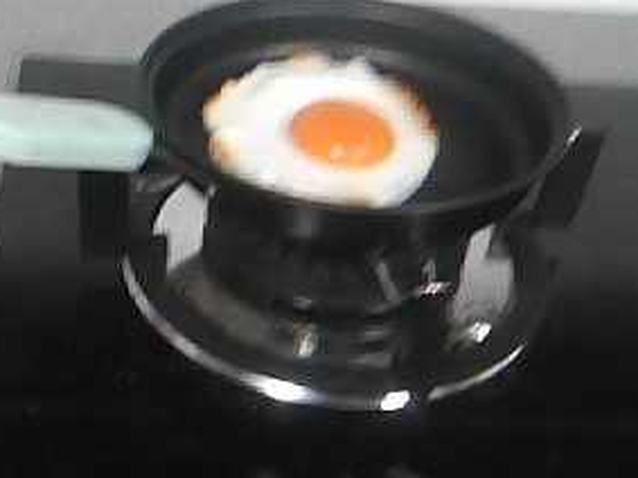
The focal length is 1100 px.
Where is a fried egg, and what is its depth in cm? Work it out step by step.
Location: (312, 125)
Endpoints: (203, 109), (438, 142)
Span in the image = √((438 − 203)² + (142 − 109)²) = 237 px
Physical span ≈ 9.1 cm
Depth = focal length × physical span ÷ span in the image = 1100 × 9.1 ÷ 237 = 42.2 cm
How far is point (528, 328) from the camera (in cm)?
44.3
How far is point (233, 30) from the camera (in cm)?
46.2
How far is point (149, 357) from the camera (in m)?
0.431
